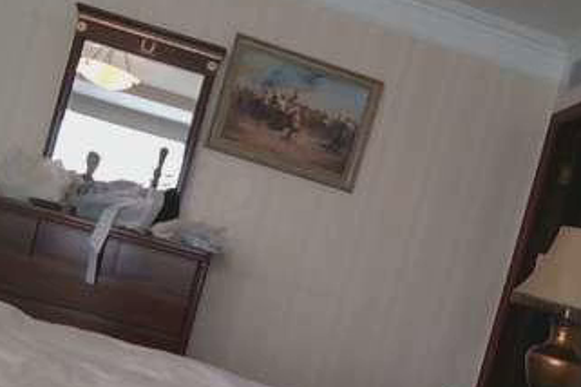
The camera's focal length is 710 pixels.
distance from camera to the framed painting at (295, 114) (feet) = 12.3
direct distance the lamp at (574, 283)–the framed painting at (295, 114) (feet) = 6.2
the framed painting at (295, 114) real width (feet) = 2.6
